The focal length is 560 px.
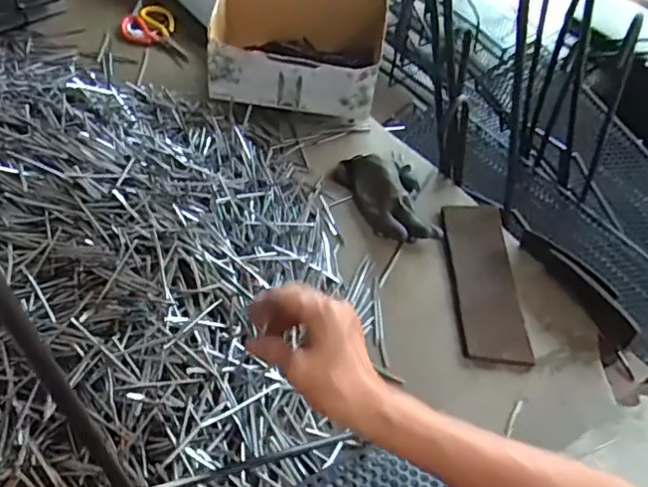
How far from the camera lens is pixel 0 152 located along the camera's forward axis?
0.71 meters

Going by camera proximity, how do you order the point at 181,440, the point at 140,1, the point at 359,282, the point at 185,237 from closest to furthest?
the point at 181,440 < the point at 185,237 < the point at 359,282 < the point at 140,1

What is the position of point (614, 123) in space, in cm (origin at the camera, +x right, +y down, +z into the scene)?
(52.7, -21.7, 108.0)

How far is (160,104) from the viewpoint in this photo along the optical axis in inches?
34.95

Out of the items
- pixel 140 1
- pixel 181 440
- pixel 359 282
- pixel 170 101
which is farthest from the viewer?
pixel 140 1

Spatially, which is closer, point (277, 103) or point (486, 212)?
point (486, 212)

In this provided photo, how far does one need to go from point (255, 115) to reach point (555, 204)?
55.7 cm

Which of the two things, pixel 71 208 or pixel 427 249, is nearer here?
pixel 71 208

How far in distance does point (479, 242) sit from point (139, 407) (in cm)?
50.6

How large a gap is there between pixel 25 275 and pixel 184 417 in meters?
0.28

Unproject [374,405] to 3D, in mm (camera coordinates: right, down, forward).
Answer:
(35, 113, 390)

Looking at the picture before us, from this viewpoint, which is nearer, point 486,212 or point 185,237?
point 185,237

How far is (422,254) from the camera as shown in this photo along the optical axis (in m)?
0.79

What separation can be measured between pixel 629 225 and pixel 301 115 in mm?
646

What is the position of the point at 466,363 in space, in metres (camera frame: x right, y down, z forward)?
(0.175, 0.149, 0.702)

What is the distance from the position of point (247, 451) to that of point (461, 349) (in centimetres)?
29.5

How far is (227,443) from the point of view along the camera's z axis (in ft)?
1.99

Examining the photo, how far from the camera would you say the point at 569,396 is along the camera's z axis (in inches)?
27.12

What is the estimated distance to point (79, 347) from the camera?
60.6cm

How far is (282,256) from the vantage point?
29.43 inches

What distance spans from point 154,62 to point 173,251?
1.667 ft

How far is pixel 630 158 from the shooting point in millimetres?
1071

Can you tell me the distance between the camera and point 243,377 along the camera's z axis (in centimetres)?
63.3
